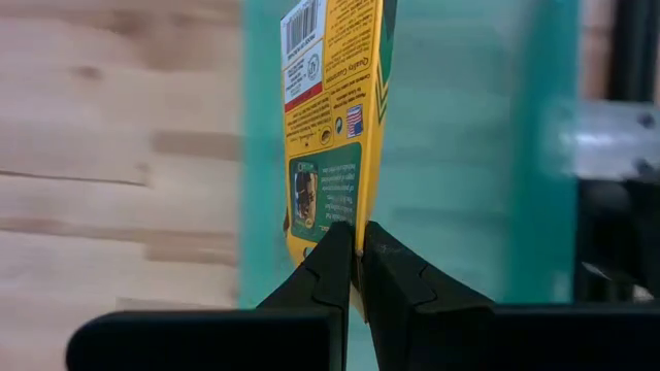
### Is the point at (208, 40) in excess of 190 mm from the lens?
yes

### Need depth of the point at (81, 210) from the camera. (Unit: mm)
~257 mm

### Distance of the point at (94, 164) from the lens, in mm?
~255 mm

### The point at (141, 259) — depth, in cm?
~25.6 cm

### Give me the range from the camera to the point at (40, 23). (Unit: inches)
~10.0 in

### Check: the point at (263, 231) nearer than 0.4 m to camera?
yes

